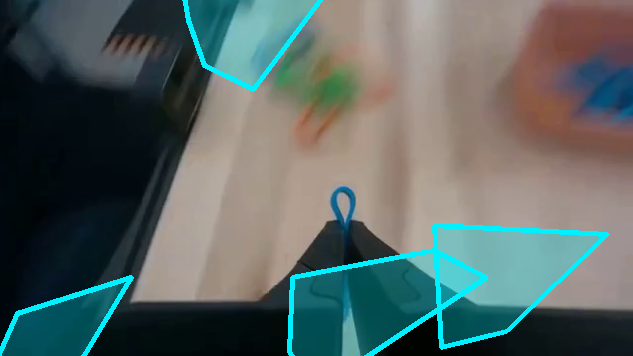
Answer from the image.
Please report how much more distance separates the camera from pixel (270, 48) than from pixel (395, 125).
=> ~4.9cm
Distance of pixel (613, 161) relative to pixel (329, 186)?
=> ~22.2cm
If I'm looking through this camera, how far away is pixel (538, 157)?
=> ~25.1cm
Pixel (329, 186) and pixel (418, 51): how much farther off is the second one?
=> ~6.0cm
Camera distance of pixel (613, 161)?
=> ~24.6cm
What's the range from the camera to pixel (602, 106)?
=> ~23.9cm
